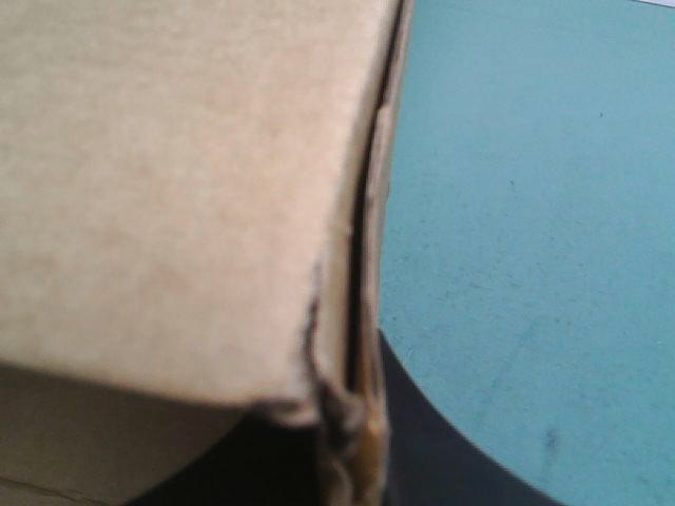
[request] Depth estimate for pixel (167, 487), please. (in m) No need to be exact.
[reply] 0.06 m
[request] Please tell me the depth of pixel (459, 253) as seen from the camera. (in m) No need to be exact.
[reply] 0.29 m
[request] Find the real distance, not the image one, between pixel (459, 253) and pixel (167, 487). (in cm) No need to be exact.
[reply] 25 cm
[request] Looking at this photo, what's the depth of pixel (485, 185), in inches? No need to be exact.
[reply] 13 in
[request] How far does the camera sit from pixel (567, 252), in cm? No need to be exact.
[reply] 29 cm
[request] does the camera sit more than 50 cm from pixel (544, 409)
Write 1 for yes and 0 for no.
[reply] 0
